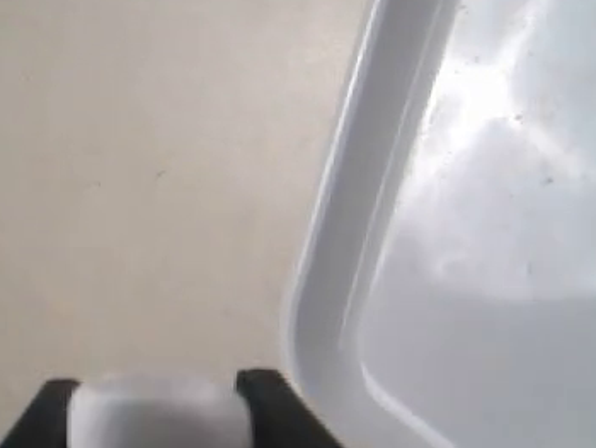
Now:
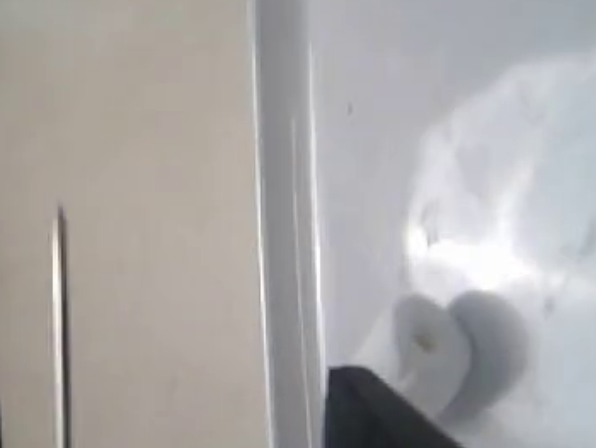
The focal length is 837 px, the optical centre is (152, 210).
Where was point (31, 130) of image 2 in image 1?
out of view
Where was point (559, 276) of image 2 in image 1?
out of view
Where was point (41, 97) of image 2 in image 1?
out of view
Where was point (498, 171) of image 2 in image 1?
out of view
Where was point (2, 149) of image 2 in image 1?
out of view
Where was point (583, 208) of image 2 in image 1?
out of view
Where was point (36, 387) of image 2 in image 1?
out of view
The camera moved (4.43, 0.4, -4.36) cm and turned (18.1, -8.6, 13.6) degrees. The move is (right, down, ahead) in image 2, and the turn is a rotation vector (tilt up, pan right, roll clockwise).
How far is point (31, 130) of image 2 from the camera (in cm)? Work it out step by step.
Match in image 1: out of view, so can't triangulate
Estimated depth ~ 52.7 cm
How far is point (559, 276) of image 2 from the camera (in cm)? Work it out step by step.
Match in image 1: out of view, so can't triangulate
Estimated depth ~ 15.8 cm
